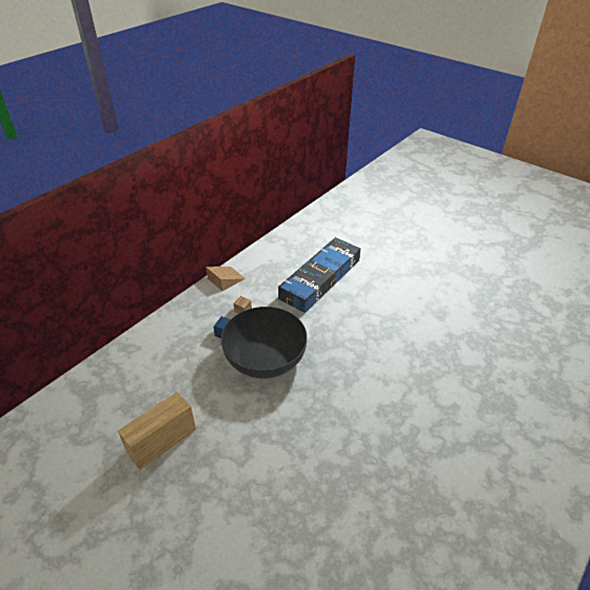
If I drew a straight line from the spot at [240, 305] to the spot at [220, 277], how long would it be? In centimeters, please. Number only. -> 9
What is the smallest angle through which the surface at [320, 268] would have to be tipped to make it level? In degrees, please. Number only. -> 0
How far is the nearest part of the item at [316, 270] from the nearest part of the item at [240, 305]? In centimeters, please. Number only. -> 6
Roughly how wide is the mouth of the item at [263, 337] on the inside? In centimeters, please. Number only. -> 15
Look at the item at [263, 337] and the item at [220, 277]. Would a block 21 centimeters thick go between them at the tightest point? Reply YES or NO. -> NO
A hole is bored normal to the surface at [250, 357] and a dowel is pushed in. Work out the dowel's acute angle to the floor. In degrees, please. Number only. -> 90
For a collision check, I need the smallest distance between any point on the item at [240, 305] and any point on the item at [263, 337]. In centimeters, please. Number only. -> 4
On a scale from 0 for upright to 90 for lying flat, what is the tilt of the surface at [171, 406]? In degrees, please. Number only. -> 90
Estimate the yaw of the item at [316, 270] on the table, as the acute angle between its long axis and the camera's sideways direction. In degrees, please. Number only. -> 53
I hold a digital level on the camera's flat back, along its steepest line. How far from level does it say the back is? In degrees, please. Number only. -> 47
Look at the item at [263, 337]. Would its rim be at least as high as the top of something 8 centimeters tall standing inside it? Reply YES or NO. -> NO
